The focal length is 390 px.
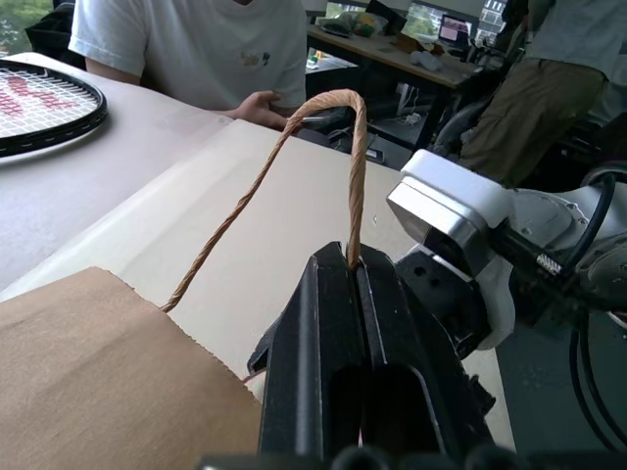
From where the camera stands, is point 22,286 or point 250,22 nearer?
point 22,286

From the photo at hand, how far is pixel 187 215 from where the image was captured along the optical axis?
1.278ft

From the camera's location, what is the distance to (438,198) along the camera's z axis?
14.7 cm

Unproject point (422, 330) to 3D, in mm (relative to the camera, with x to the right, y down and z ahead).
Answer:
(18, 16, 65)

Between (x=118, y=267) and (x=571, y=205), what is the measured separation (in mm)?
326

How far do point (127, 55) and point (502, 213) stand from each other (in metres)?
0.76

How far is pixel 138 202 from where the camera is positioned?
38.7 cm

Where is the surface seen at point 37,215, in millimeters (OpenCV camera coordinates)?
(-243, -17, 334)

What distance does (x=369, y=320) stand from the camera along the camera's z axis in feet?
0.22

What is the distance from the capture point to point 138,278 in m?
0.31

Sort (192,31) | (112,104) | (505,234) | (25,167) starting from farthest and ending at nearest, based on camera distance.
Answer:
1. (192,31)
2. (112,104)
3. (25,167)
4. (505,234)

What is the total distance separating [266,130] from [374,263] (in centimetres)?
57.0

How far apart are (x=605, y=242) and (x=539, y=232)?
0.03m

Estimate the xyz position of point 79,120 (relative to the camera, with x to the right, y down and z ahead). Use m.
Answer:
(-0.272, -0.133, 0.443)

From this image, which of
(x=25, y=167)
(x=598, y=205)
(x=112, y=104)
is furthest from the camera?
(x=112, y=104)

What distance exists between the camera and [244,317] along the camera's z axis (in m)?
0.30

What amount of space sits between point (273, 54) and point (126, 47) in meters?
0.29

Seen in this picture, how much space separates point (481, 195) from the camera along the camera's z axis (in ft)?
0.47

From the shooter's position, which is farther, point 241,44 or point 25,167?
point 241,44

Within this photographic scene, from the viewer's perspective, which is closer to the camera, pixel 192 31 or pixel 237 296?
pixel 237 296

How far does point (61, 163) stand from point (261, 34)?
1.796 ft

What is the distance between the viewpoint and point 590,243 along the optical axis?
0.19 metres

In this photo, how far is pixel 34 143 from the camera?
1.288 ft
